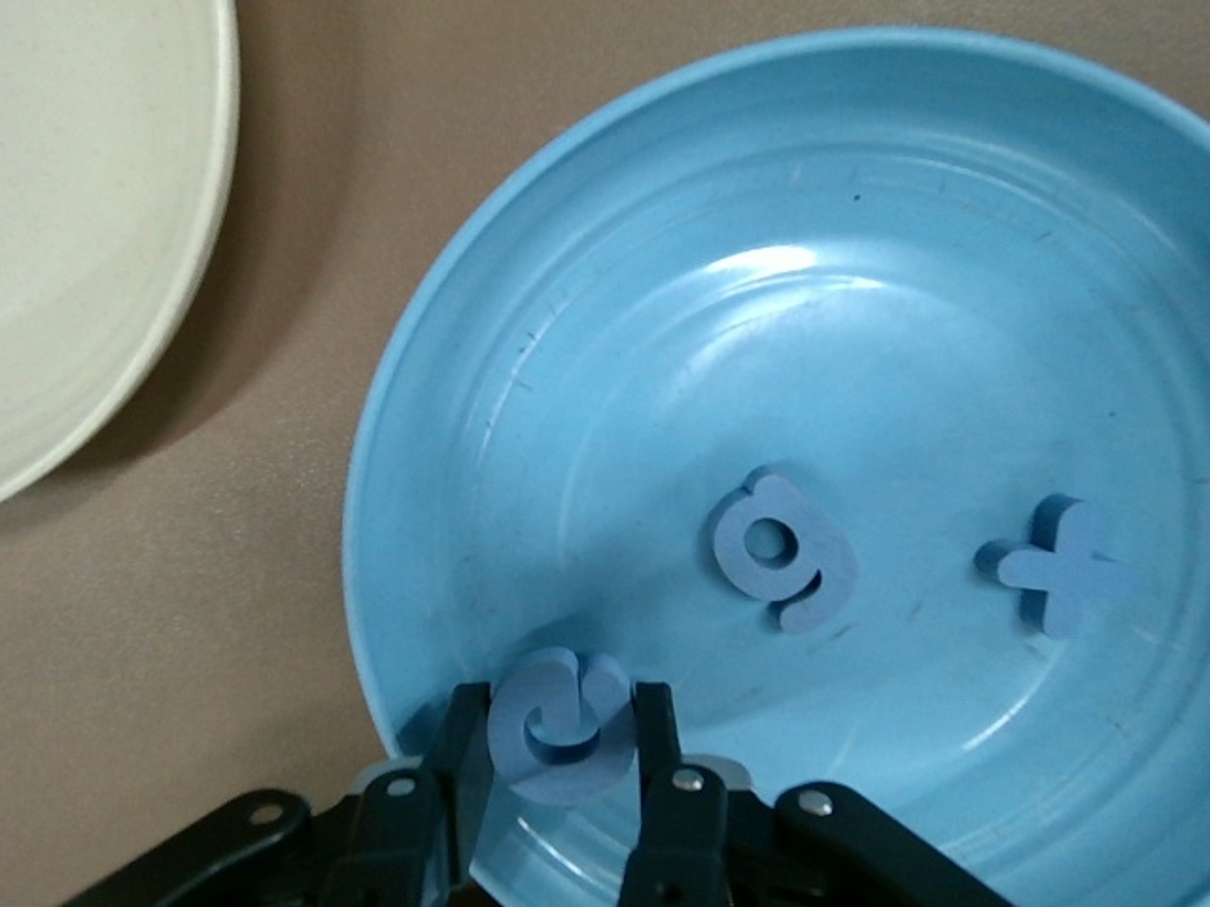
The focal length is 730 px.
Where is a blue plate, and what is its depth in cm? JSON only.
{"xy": [893, 269], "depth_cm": 15.0}
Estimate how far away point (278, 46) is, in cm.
15.5
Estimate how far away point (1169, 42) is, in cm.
14.6
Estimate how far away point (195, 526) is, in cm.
17.2
